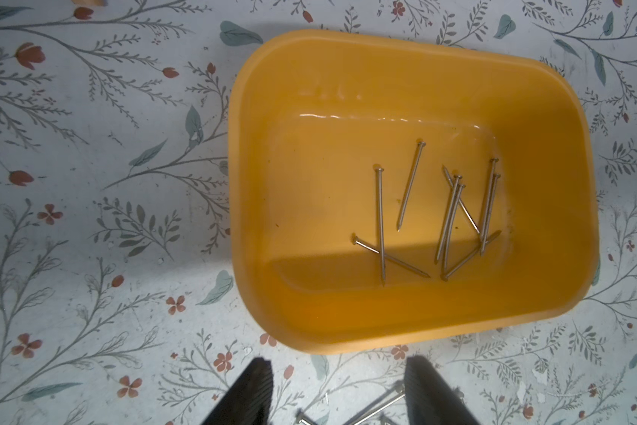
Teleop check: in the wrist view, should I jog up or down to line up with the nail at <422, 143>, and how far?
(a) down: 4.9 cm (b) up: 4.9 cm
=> b
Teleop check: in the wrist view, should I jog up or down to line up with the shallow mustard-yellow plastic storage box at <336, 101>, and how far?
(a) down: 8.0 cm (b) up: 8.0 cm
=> b
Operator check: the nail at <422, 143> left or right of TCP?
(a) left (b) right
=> b
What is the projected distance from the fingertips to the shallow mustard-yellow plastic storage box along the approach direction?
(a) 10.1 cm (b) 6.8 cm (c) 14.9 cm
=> c
